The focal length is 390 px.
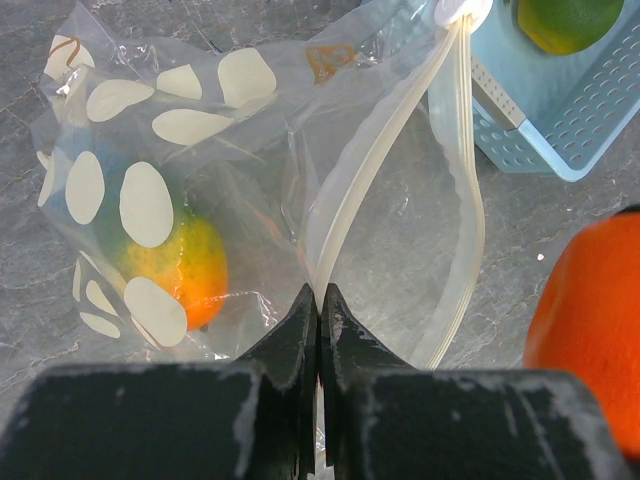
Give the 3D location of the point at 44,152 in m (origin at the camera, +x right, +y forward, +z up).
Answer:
(-0.198, 0.271, 0.061)

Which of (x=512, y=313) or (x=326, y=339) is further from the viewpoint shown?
(x=512, y=313)

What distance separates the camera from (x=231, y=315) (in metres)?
0.307

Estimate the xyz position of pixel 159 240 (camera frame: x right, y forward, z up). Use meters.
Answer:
(-0.100, 0.234, -0.001)

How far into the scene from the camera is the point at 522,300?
374mm

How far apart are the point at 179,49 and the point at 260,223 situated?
141 millimetres

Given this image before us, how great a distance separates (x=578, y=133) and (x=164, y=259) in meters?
0.329

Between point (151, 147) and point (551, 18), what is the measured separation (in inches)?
12.83

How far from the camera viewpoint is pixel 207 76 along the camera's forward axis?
28.8 cm

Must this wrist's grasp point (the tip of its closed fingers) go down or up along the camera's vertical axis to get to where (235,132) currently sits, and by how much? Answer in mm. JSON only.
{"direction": "up", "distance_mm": 99}

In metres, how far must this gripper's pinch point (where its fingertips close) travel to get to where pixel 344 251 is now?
0.182

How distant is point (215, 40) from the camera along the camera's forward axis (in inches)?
11.47

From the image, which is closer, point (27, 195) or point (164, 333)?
point (164, 333)

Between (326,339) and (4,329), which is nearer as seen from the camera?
(326,339)

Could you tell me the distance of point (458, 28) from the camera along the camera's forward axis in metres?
0.125

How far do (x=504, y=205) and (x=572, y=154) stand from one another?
75mm

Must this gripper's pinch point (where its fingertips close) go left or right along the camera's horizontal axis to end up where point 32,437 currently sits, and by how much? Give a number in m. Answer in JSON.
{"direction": "left", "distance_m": 0.020}

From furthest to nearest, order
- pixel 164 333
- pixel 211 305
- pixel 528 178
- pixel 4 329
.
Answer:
pixel 528 178, pixel 4 329, pixel 211 305, pixel 164 333

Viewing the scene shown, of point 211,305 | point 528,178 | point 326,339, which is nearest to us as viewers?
point 326,339

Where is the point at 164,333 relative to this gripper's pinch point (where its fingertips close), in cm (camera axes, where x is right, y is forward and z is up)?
(-9.5, 8.6, -3.8)

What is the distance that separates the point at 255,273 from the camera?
0.304m

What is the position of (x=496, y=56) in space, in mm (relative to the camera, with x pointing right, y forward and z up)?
(151, 342, 162)

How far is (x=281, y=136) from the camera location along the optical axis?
0.294 m

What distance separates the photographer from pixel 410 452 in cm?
2.9

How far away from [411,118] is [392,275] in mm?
136

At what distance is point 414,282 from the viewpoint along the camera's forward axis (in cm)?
34.6

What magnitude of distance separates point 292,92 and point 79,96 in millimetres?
151
